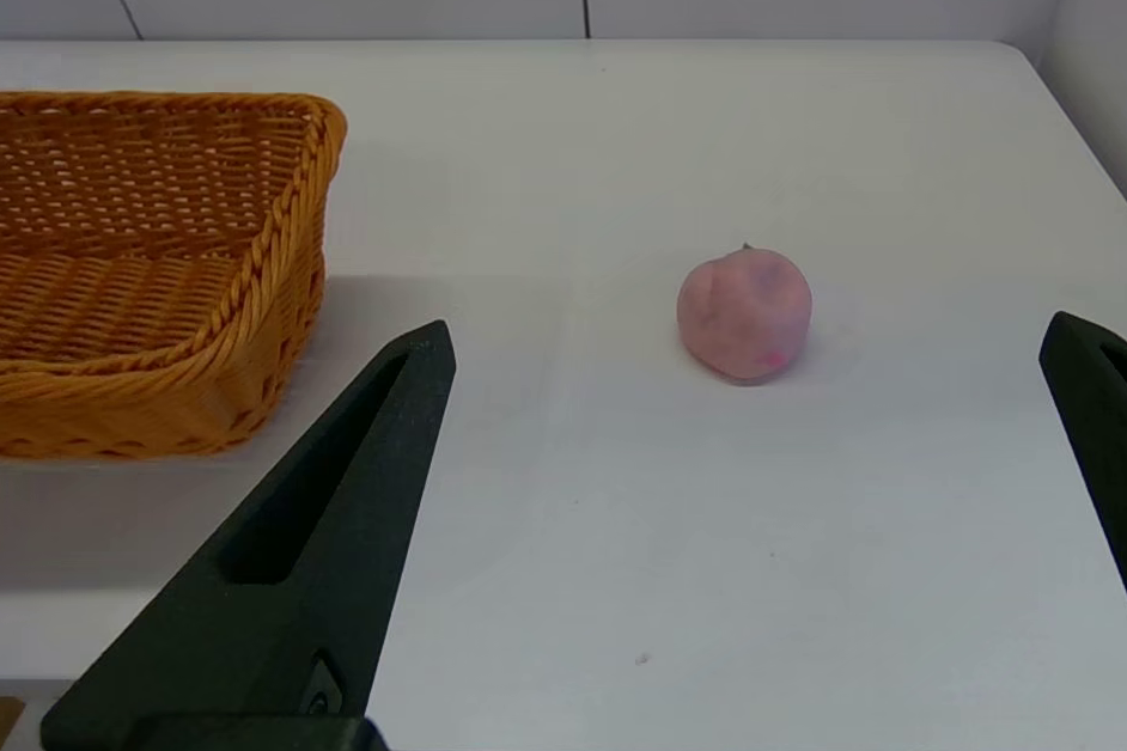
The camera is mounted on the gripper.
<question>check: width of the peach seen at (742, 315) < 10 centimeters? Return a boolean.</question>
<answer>true</answer>
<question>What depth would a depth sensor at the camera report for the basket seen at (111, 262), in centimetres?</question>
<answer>It's about 45 centimeters away.</answer>
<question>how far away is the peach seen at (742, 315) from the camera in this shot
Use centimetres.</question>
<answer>36 centimeters.</answer>
